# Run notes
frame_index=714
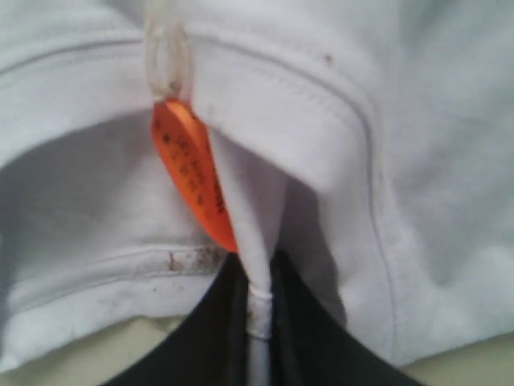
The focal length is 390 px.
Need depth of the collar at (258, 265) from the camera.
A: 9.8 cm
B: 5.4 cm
A
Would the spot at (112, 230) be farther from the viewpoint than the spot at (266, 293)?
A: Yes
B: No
A
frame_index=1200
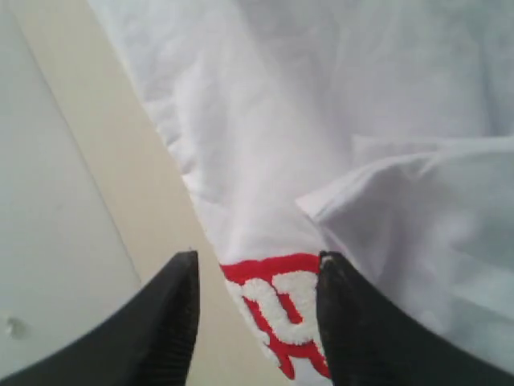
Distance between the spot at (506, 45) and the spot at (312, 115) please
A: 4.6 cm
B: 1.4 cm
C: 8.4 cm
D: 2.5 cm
C
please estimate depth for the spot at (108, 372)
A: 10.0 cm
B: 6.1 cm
B
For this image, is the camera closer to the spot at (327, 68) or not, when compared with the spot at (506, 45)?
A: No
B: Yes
A
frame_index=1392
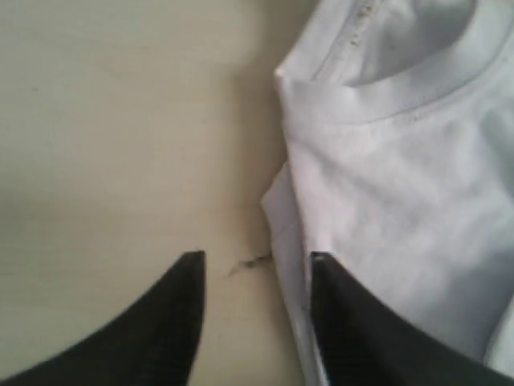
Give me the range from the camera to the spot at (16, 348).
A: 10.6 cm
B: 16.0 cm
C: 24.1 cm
B
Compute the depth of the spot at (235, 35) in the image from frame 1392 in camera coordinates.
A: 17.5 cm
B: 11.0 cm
A
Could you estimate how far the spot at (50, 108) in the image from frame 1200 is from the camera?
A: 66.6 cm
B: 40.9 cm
B
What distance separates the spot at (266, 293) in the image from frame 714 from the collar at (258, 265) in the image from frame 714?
0.8 cm.
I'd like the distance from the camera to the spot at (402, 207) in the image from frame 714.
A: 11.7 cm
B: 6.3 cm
A
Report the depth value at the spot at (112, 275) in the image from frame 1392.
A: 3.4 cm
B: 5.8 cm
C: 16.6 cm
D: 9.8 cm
C
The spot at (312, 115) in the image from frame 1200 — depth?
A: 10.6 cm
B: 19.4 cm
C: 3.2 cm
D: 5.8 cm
B
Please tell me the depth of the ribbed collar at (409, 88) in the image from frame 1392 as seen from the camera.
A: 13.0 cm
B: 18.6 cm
B
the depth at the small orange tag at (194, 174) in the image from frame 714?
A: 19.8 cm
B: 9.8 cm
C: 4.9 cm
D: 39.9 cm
B
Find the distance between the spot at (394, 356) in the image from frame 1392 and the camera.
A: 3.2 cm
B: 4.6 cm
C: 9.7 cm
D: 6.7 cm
D
